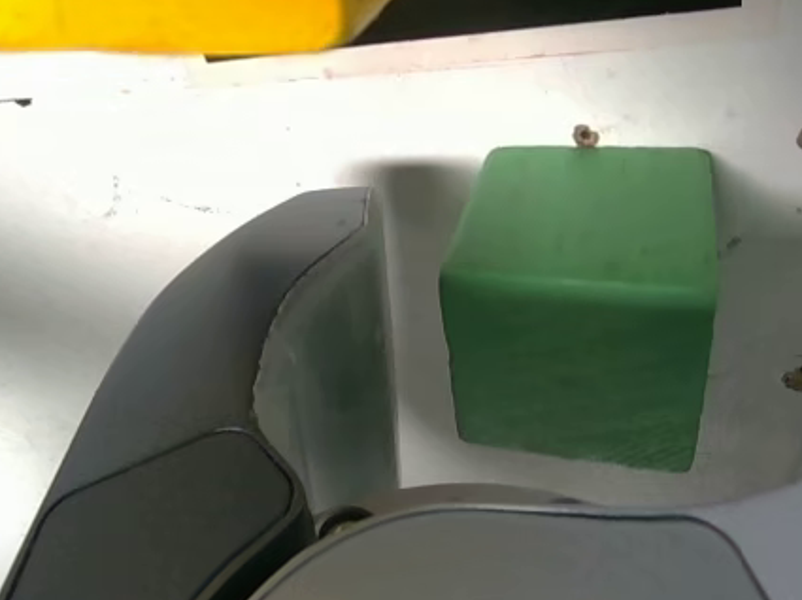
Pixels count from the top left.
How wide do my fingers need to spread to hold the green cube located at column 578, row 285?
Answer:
3.9 centimeters
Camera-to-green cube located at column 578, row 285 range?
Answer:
10.8 centimeters
